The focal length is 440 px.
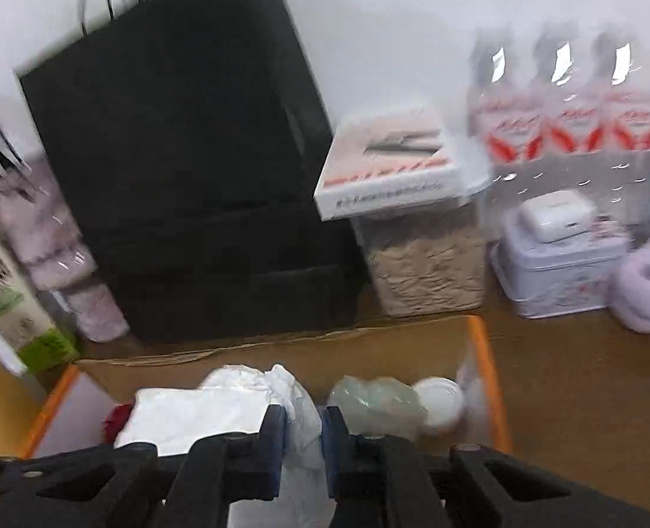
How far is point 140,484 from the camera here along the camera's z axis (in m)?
0.069

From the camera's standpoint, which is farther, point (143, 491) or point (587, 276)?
point (587, 276)

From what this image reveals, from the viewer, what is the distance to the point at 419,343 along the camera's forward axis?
0.277m

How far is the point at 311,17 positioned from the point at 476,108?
16.9 centimetres

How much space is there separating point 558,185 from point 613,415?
0.203 metres

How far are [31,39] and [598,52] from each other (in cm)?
59.2

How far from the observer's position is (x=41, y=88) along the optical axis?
316 mm

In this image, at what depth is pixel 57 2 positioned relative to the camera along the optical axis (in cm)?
35.3

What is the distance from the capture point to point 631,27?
0.290 meters

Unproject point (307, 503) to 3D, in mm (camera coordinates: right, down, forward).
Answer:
(-5, 77, 127)

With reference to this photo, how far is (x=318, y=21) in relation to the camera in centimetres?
35.8

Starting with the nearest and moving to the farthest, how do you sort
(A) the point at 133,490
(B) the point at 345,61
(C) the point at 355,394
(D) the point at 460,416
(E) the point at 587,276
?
(A) the point at 133,490, (C) the point at 355,394, (D) the point at 460,416, (E) the point at 587,276, (B) the point at 345,61

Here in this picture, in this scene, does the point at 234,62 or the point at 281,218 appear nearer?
the point at 234,62

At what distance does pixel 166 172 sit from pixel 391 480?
0.330 meters

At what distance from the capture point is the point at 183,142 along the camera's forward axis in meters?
0.327

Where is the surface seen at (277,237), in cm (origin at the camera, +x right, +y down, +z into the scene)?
(-3.9, -2.2, 36.3)

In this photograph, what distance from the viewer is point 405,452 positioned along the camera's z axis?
0.282 ft

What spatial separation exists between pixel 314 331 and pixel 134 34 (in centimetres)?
30.5

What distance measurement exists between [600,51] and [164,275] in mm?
472

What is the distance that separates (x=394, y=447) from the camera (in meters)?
0.088

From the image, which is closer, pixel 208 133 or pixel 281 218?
pixel 208 133

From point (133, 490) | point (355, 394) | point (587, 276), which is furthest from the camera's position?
point (587, 276)

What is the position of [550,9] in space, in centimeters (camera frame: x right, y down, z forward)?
(20.3, -23.4, 30.8)
